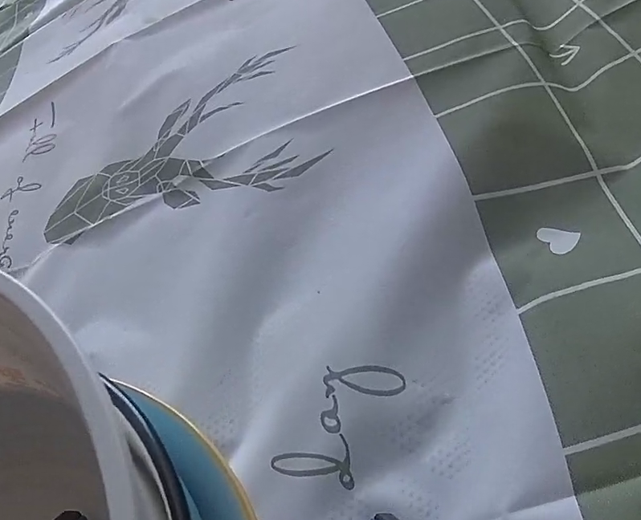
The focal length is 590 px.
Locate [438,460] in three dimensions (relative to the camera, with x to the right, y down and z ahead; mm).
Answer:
(33, 53, 155)

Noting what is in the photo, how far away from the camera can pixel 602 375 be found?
0.494 ft

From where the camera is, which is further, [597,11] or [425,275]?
[597,11]

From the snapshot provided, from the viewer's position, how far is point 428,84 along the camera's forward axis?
0.826ft

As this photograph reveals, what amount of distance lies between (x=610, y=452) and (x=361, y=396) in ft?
0.25

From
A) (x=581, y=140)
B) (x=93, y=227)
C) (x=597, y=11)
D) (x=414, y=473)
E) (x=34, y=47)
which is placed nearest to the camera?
(x=414, y=473)

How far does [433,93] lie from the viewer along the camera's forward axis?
0.25 metres

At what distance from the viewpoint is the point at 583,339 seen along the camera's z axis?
0.16 meters

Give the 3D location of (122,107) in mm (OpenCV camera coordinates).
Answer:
(-116, -97, 346)

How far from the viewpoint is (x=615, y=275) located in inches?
6.68

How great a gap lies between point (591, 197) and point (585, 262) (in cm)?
2.9

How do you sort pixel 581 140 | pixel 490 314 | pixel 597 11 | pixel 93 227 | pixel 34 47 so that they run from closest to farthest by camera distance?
pixel 490 314, pixel 581 140, pixel 597 11, pixel 93 227, pixel 34 47

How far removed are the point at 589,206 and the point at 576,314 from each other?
4.6cm

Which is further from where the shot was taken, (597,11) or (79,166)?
(79,166)

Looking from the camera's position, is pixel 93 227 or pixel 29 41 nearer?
pixel 93 227

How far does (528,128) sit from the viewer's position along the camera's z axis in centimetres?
21.9

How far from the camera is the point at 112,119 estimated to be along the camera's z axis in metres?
0.34

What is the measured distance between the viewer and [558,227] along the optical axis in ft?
0.62

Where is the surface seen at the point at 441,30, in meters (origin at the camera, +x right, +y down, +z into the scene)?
(0.061, -0.112, 0.273)

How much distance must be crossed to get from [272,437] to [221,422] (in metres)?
0.02

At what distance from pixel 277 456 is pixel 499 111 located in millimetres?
156

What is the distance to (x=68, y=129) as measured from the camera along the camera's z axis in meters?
0.36

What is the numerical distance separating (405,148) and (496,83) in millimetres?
52
